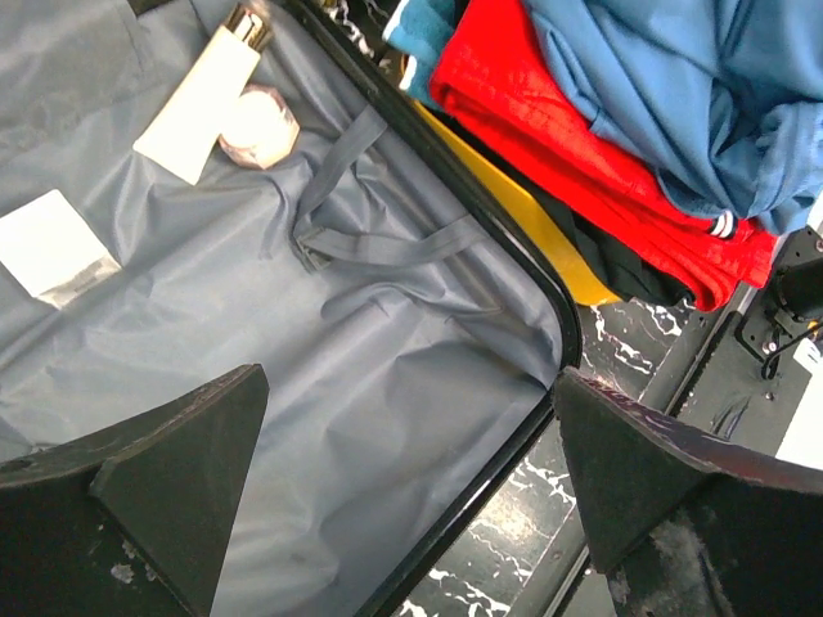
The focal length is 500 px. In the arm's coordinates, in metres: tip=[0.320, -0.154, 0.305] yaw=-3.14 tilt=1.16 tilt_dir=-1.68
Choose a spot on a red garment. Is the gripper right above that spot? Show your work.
Red garment: pixel (566, 116)
Going straight down, the gripper lands at: (325, 427)
Offset right in the picture ≈ 0.132 m
Offset up in the picture ≈ 0.197 m
Picture right, in the arm's axes = (cos(yaw), sin(yaw)) = (cos(-3.14), sin(-3.14)) = (-1.000, -0.002)
Picture up, in the arm's axes = (-sin(yaw), cos(yaw)) = (0.002, -1.000)
Move = offset right × picture right + offset up × picture up = 0.132 × (-1.000, -0.002) + 0.197 × (0.002, -1.000) = (-0.132, -0.197) m
Goal = tip + move = (0.320, -0.154) + (-0.132, -0.197) = (0.188, -0.351) m
Distance to move = √((-0.132)² + (-0.197)²) = 0.237 m
Lined up (within 0.02 m)? 0.237 ≥ 0.02, so no
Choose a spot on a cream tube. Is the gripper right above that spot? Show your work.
Cream tube: pixel (206, 103)
Going straight down, the gripper lands at: (325, 427)
Offset right in the picture ≈ -0.114 m
Offset up in the picture ≈ 0.247 m
Picture right, in the arm's axes = (cos(yaw), sin(yaw)) = (cos(-3.14), sin(-3.14)) = (-1.000, -0.002)
Picture up, in the arm's axes = (-sin(yaw), cos(yaw)) = (0.002, -1.000)
Move = offset right × picture right + offset up × picture up = -0.114 × (-1.000, -0.002) + 0.247 × (0.002, -1.000) = (0.114, -0.247) m
Goal = tip + move = (0.320, -0.154) + (0.114, -0.247) = (0.434, -0.401) m
Distance to move = √(0.114² + (-0.247)²) = 0.272 m
Lined up (within 0.02 m)? 0.272 ≥ 0.02, so no
